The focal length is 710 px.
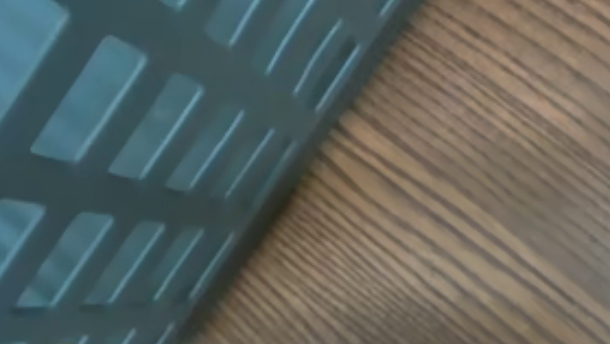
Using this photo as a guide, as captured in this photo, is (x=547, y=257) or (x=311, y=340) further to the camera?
(x=311, y=340)

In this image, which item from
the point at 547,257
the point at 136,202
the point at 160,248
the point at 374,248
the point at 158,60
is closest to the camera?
the point at 158,60

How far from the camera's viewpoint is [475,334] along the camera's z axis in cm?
24.5

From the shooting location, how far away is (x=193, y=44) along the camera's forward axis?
0.524ft

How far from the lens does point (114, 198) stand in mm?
170

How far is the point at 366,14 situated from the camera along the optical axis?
222 mm

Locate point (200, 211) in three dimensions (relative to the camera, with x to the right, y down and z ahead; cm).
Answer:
(-2.8, 1.2, 20.9)

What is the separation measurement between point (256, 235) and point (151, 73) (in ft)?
0.408

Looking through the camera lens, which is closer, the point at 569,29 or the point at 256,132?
the point at 256,132

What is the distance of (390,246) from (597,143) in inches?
3.34

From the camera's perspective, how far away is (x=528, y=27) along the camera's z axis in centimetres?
26.2

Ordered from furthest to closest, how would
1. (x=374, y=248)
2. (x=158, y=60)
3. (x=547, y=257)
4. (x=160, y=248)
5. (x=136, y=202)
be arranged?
(x=374, y=248) > (x=547, y=257) > (x=160, y=248) > (x=136, y=202) > (x=158, y=60)

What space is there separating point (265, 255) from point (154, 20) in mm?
151

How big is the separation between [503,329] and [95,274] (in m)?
0.137

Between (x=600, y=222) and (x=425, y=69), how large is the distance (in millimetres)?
88

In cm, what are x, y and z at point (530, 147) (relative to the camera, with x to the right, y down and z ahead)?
(8.2, -0.9, 25.2)

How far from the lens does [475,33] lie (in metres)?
0.269

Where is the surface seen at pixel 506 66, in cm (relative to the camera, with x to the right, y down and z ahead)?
(7.5, -3.9, 26.2)

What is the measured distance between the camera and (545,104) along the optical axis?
0.253 metres

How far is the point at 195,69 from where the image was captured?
16.6cm

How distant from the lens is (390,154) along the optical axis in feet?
0.893

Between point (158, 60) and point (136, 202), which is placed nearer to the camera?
point (158, 60)

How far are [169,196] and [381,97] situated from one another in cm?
11.5
